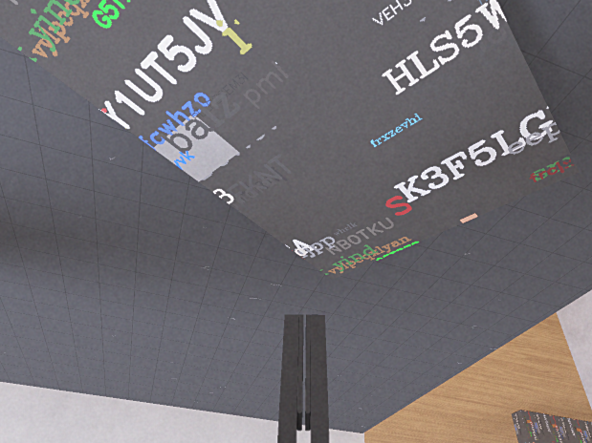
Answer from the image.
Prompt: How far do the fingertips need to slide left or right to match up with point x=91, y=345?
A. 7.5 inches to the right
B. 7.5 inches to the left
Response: B

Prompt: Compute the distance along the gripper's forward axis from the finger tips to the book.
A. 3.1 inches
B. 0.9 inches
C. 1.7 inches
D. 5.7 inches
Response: A

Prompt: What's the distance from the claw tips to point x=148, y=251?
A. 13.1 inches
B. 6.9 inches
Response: B

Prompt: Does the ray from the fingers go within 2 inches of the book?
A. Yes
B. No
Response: A

